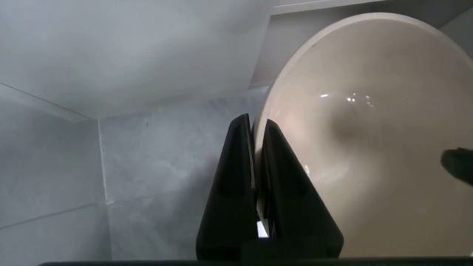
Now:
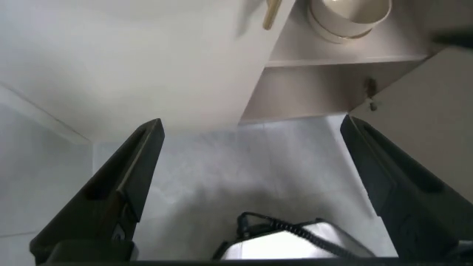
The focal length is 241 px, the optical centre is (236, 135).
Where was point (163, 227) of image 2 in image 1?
[176, 201]
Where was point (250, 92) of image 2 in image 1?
[256, 50]
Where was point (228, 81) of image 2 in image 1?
[224, 38]
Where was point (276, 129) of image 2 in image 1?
hidden
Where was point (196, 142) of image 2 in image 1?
[204, 110]
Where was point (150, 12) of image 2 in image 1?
out of view
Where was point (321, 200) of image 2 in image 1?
hidden
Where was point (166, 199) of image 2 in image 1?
[177, 172]
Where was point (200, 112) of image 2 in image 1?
[200, 78]
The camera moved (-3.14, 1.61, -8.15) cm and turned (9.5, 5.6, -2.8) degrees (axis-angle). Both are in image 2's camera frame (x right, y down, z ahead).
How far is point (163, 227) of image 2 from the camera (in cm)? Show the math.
In image 1: (176, 201)
Lens distortion: small
Corrected for the turn = (176, 201) rotated by (-9.5, -5.6, 2.8) degrees = (141, 245)
Parallax in x = 141 - 163 = -22 px
Pixels from centre = 141 - 236 = -95 px
Depth = (focal length * move right - pixels from centre * move ahead) / parallax = (241 * (-3.14) - (-95) * (-8.15)) / (-22) = (-756.74 - 774.25) / (-22) = -1530.99 / (-22) = 69.6 cm
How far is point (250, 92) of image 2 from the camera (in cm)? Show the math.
In image 1: (256, 50)
Lens distortion: small
Corrected for the turn = (256, 50) rotated by (-9.5, -5.6, 2.8) degrees = (235, 94)
Parallax in x = 235 - 250 = -15 px
Pixels from centre = 235 - 236 = -1 px
Depth = (focal length * move right - pixels from centre * move ahead) / parallax = (241 * (-3.14) - (-1) * (-8.15)) / (-15) = (-756.74 - 8.15) / (-15) = -764.89 / (-15) = 51.0 cm
